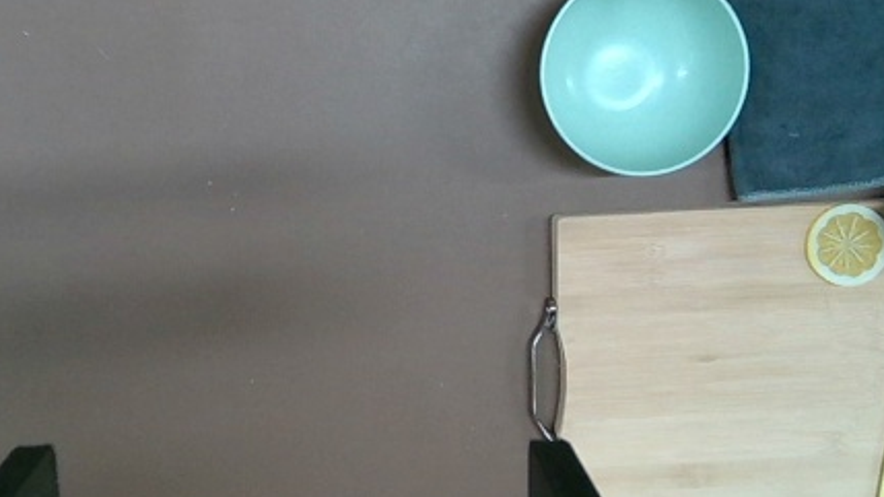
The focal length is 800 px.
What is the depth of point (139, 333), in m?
0.571
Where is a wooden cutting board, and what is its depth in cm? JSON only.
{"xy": [730, 378], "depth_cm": 56.3}
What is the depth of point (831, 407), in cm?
56.6
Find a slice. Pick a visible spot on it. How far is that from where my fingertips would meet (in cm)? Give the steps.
Where the fingertips would meet: at (296, 454), depth: about 16.4 cm
Slice: at (850, 244), depth: about 55.2 cm
Ahead = object depth - fingertip depth = 55.2 - 16.4 = 38.8 cm
Right of the fingertips: about 36.1 cm
Down from the fingertips: about -0.4 cm
Total distance = sqrt(ahead^2 + right^2 + down^2) = sqrt(38.8^2 + 36.1^2 + (-0.4)^2) = 53.0 cm
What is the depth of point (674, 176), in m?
0.562
